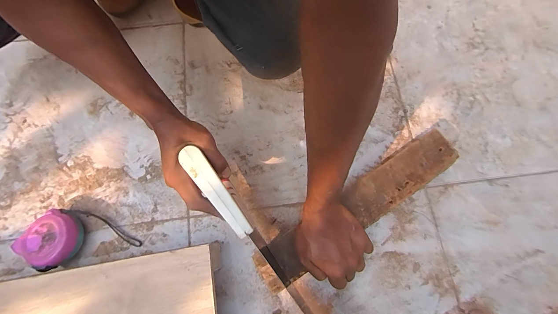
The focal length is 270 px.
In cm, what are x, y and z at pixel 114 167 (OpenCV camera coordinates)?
(-29.1, 1.9, 47.2)

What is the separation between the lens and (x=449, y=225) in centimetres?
43.6

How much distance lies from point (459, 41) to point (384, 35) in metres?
0.47

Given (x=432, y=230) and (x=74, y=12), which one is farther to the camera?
(x=432, y=230)

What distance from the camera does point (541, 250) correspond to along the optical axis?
1.384 ft

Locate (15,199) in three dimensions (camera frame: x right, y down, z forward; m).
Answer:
(-0.453, 0.073, 0.460)

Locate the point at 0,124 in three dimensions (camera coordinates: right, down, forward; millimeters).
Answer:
(-522, -61, 501)

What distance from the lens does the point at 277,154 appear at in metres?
0.47

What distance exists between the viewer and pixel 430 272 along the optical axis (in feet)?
1.37

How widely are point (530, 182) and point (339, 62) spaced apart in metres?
0.46

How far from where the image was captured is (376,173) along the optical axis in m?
0.41

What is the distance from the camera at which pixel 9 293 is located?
35.8cm

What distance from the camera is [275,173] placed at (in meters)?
0.46

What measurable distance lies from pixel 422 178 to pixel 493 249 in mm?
166

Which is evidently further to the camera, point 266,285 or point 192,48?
point 192,48

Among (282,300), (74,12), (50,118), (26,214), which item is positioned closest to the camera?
(74,12)

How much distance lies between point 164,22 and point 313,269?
559mm

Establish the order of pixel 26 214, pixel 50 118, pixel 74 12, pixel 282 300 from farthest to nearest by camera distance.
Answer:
pixel 50 118, pixel 26 214, pixel 282 300, pixel 74 12

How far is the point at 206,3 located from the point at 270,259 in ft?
1.14

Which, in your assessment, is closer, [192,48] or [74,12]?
[74,12]

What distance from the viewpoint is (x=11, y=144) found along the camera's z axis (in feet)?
1.60

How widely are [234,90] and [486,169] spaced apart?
1.535ft

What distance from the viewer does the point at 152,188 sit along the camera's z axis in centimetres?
46.0
